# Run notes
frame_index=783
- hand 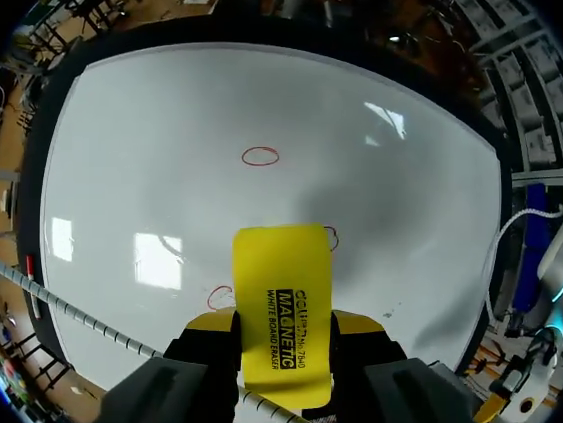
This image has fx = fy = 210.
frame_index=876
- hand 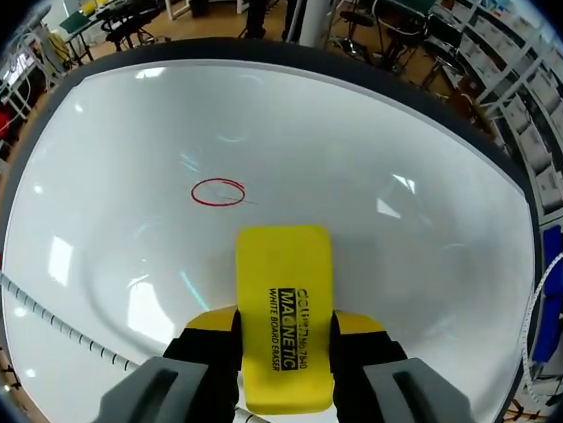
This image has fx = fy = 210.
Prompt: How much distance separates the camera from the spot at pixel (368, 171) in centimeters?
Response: 15.6 cm or so.

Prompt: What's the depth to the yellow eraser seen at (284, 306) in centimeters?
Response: The yellow eraser seen at (284, 306) sits about 9.0 cm away.

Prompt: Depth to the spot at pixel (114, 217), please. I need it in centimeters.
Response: Roughly 12.7 cm from the viewpoint.

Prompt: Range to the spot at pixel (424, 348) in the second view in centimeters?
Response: I'd say 11.3 cm.

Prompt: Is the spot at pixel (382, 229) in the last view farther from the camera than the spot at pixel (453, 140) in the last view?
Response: no

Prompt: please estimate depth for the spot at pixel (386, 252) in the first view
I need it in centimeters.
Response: Somewhere near 23.3 cm.

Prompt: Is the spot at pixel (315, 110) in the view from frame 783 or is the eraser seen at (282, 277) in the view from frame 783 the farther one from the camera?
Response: My answer is the spot at pixel (315, 110) in the view from frame 783.

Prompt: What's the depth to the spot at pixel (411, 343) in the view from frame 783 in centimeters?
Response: Looks like 24.2 cm.

